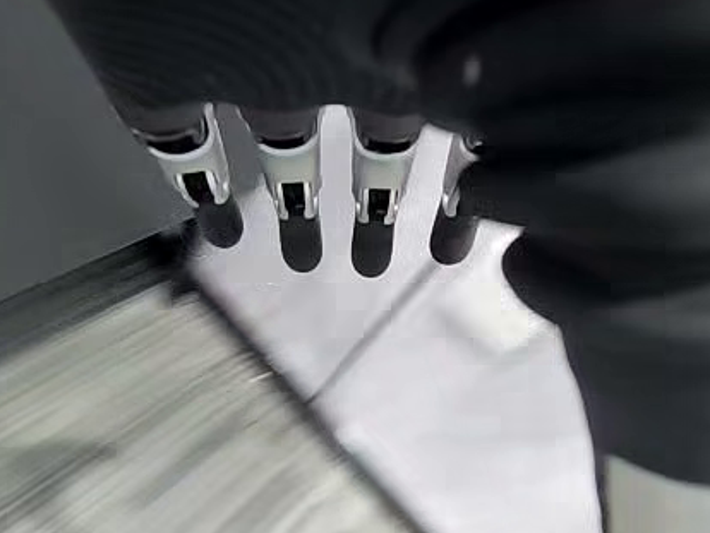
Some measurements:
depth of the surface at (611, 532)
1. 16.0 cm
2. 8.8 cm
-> 2
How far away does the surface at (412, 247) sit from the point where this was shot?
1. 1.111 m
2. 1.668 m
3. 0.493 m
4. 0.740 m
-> 3
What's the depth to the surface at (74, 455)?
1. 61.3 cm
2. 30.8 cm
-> 1
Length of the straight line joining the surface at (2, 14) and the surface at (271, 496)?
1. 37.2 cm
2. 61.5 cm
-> 2
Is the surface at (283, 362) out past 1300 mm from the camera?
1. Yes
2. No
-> 2
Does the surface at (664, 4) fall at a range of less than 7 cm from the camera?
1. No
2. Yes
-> 2
